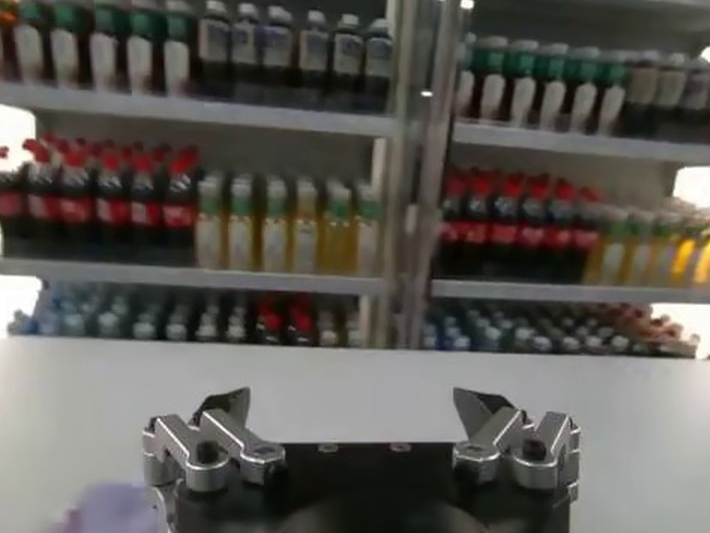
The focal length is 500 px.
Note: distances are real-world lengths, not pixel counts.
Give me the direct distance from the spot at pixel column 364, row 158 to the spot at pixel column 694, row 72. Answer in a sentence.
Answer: The spot at pixel column 364, row 158 and the spot at pixel column 694, row 72 sit about 81.2 centimeters from each other.
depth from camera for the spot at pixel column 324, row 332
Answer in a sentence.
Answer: The spot at pixel column 324, row 332 lies at roughly 120.1 centimeters from the camera.
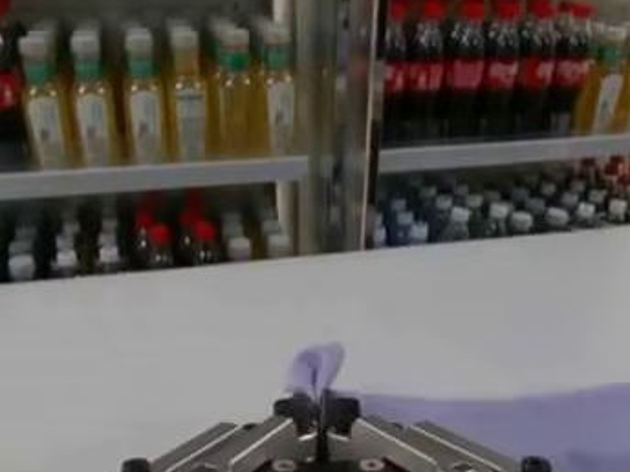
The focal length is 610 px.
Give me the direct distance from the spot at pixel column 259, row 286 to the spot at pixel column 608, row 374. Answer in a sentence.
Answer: The spot at pixel column 259, row 286 and the spot at pixel column 608, row 374 sit about 22.6 centimeters from each other.
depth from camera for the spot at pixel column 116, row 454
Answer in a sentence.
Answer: The spot at pixel column 116, row 454 lies at roughly 27.8 centimeters from the camera.
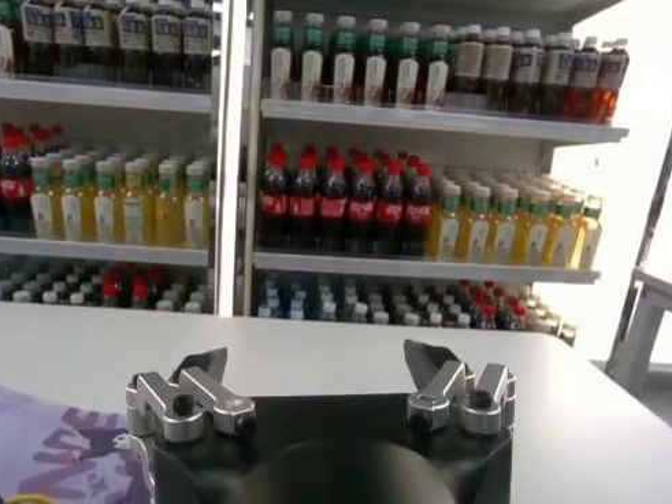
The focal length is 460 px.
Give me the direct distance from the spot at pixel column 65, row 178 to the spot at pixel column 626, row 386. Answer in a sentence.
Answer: The spot at pixel column 65, row 178 and the spot at pixel column 626, row 386 sit about 139.5 centimeters from each other.
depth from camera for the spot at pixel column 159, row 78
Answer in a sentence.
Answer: The spot at pixel column 159, row 78 lies at roughly 103.2 centimeters from the camera.
